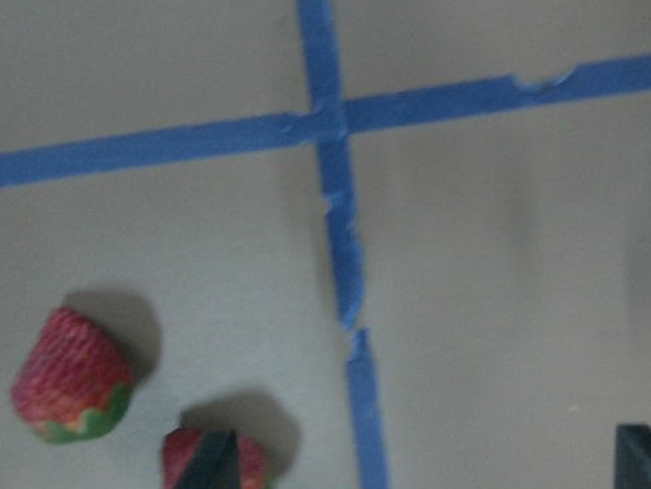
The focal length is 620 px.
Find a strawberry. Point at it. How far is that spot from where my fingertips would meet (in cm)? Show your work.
Where the fingertips would meet: pixel (422, 442), depth: about 16.0 cm
Strawberry: pixel (72, 386), depth: about 17.1 cm
Ahead = object depth - fingertip depth = 17.1 - 16.0 = 1.1 cm
Right of the fingertips: about -9.6 cm
Down from the fingertips: about -1.1 cm
Total distance = sqrt(ahead^2 + right^2 + down^2) = sqrt(1.1^2 + (-9.6)^2 + (-1.1)^2) = 9.7 cm
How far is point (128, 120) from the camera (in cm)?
18.1
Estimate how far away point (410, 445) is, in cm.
20.1
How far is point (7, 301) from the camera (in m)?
0.19
